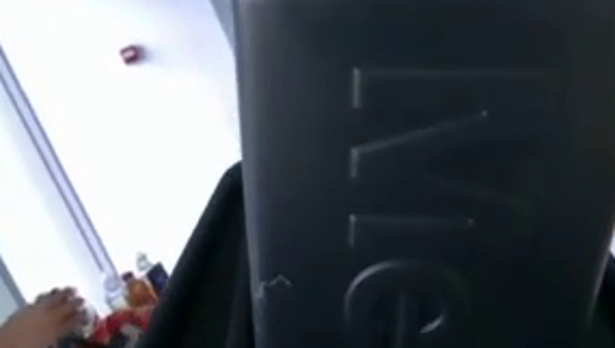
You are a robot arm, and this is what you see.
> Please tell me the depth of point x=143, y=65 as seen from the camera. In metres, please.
~3.530 metres
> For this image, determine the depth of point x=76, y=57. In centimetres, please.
~352.3 centimetres
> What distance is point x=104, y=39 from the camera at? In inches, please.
~137.8 inches
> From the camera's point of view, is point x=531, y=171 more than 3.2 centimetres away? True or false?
true
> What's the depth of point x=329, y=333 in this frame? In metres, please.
~0.072 metres
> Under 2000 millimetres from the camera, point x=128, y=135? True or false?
false
